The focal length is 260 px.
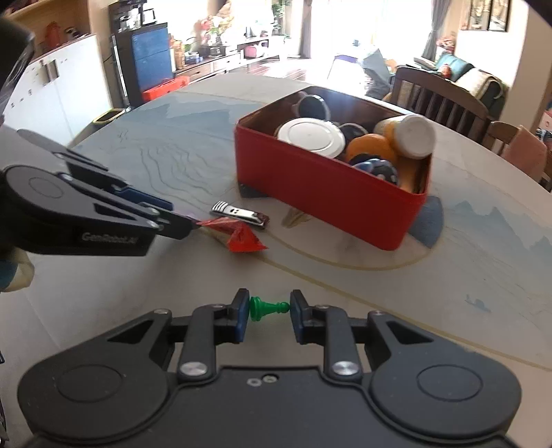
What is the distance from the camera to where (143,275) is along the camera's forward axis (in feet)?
0.609

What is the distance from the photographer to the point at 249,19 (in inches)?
105.28

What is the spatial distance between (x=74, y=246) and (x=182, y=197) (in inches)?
6.50

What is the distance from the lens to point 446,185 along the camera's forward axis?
276 mm

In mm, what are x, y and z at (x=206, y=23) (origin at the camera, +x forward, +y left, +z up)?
(2207, 767, 2535)

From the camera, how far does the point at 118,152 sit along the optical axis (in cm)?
30.7

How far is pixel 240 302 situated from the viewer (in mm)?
111

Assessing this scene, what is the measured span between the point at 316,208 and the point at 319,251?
4.0 centimetres

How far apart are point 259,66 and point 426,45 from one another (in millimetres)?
2887

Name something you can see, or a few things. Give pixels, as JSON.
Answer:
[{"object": "green chess pawn", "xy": [267, 306]}]

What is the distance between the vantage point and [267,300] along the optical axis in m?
0.177

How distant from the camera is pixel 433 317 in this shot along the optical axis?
0.166 metres

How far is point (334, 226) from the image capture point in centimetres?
22.4

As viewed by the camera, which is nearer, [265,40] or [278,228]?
[278,228]

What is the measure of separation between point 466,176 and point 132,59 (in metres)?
2.285

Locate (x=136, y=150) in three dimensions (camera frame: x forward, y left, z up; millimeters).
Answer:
(307, 187, 118)

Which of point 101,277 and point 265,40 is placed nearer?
point 101,277

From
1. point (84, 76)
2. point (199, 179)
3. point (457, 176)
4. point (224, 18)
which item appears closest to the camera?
point (199, 179)
